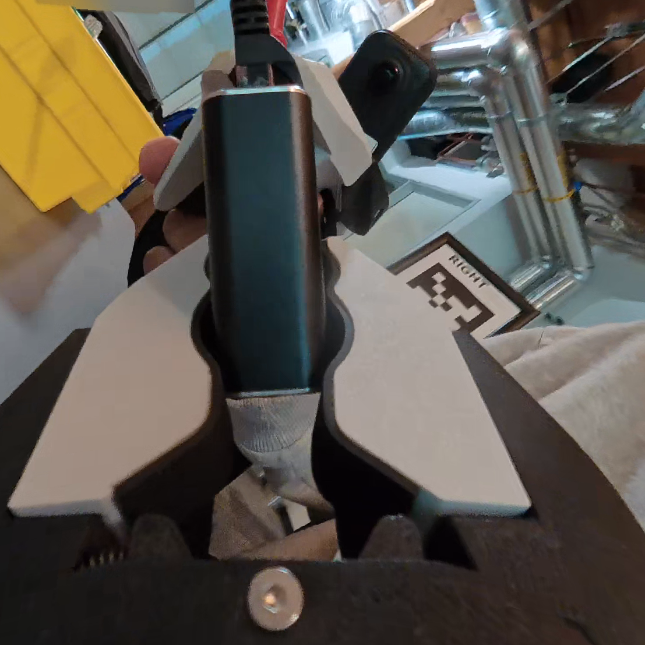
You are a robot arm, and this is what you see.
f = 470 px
Comparing how far point (100,173) and point (453,312) are from the camera, the farther is point (453,312).
Checking point (555,639) against point (317,535), the one with less depth is point (555,639).
Seen from the camera, point (537,476) lies at a depth of 0.07 m.
